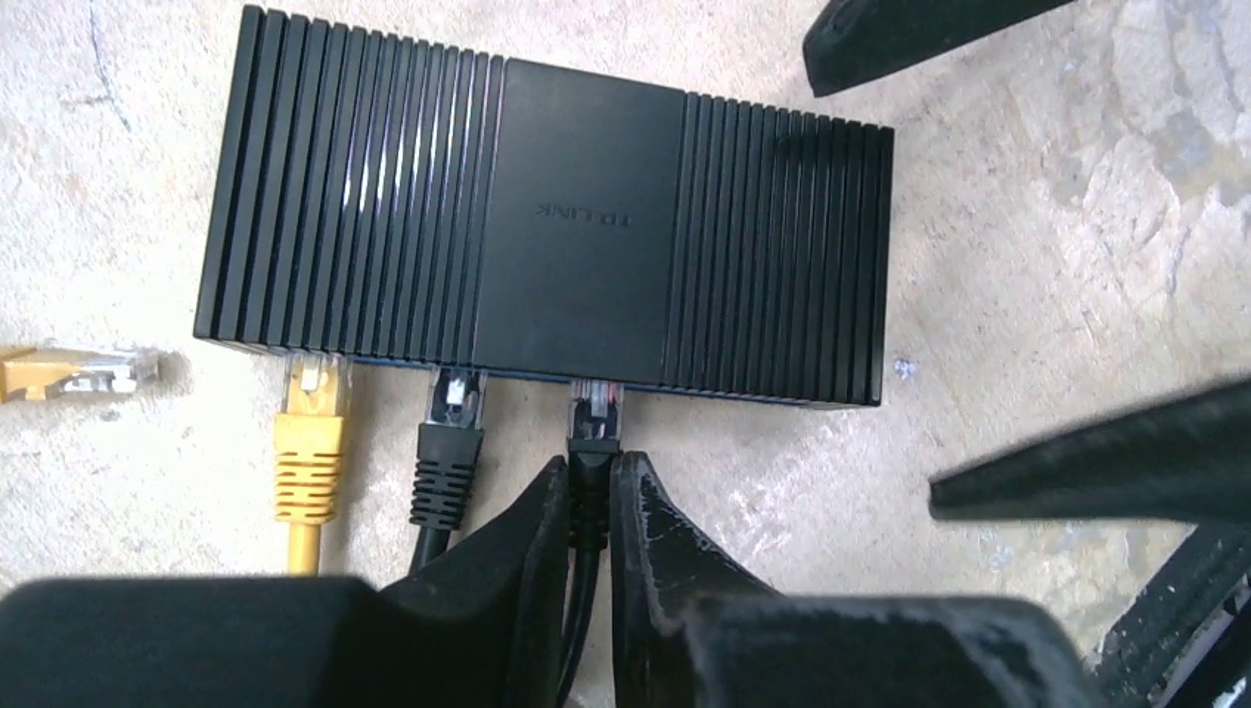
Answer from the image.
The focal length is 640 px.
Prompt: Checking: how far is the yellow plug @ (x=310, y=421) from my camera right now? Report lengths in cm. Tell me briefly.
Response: The estimated depth of the yellow plug @ (x=310, y=421) from the camera is 12.8 centimetres.

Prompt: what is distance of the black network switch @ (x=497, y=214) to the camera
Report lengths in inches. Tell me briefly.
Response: The black network switch @ (x=497, y=214) is at a depth of 5.1 inches.

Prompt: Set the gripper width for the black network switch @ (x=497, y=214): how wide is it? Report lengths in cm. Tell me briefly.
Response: A grasp on the black network switch @ (x=497, y=214) requires a jaw opening of about 6.5 centimetres.

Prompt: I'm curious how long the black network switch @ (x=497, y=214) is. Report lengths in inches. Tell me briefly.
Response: Tip to tip, the black network switch @ (x=497, y=214) measures about 5.5 inches.

